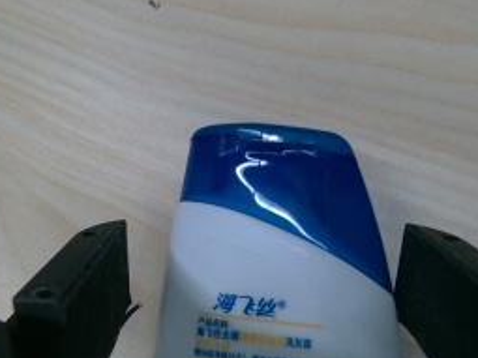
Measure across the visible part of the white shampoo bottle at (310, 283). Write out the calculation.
Actual size ≈ 4.6 cm
Opposite edges: (165, 283), (390, 283)
Apparent size = 390 - 165 = 225 px
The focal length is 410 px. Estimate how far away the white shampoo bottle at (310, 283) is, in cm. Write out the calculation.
Distance = focal length × actual size / apparent size = 410 × 4.6 / 225 = 8.4 cm
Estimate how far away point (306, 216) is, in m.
0.087
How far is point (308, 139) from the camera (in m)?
0.093
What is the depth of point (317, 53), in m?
0.136
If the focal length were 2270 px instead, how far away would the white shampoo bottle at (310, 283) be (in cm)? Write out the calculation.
Distance = focal length × actual size / apparent size = 2270 × 4.6 / 225 = 46.4 cm
